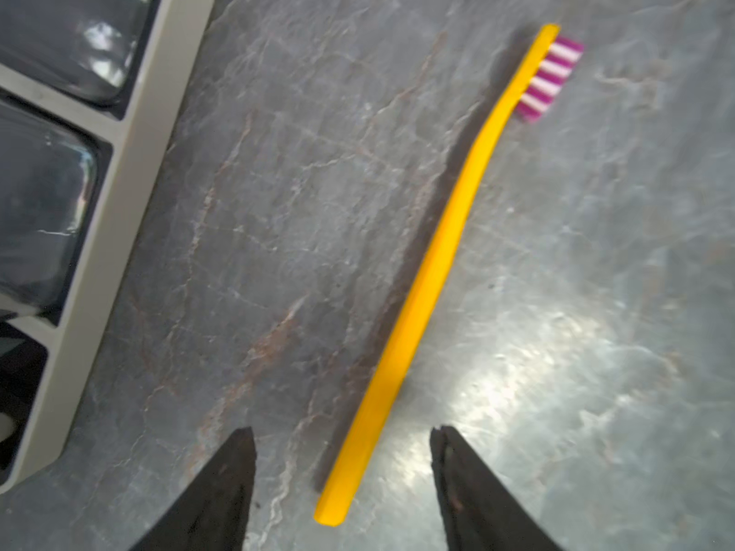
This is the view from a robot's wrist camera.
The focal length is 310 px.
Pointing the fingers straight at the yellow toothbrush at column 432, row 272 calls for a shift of 0.032 metres right and 0.041 metres up.
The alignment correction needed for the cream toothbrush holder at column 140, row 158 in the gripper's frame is 0.075 metres left and 0.071 metres up.
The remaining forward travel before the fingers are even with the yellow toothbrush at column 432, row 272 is 0.031 metres.
